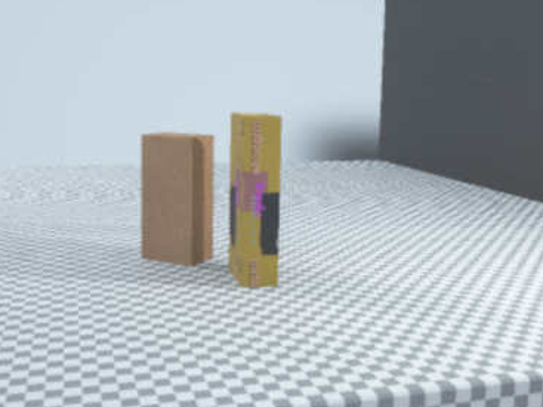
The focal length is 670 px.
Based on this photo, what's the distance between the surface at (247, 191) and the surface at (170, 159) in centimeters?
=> 11.3
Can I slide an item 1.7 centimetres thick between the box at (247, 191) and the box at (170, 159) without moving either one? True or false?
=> true
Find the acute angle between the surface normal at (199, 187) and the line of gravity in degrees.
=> 90
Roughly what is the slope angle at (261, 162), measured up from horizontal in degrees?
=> 90
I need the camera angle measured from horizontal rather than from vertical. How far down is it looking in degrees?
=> 10
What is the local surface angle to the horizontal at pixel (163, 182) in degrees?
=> 90
